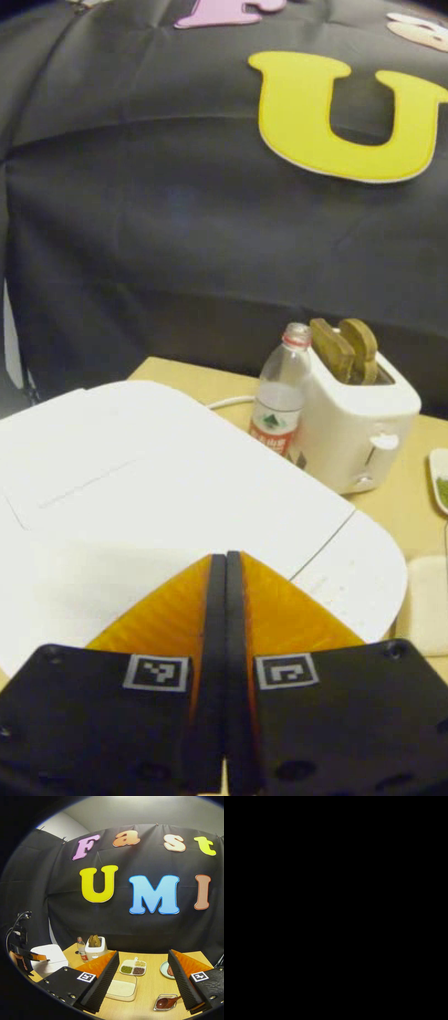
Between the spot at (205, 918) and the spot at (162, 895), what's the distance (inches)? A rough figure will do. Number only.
16
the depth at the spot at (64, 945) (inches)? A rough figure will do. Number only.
33
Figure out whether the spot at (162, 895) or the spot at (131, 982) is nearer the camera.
spot at (131, 982)
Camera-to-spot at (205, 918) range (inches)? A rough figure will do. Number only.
20
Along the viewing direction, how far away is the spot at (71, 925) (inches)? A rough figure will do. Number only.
34
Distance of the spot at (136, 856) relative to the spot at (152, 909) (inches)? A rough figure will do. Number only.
18
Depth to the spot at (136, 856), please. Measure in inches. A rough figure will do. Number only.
26
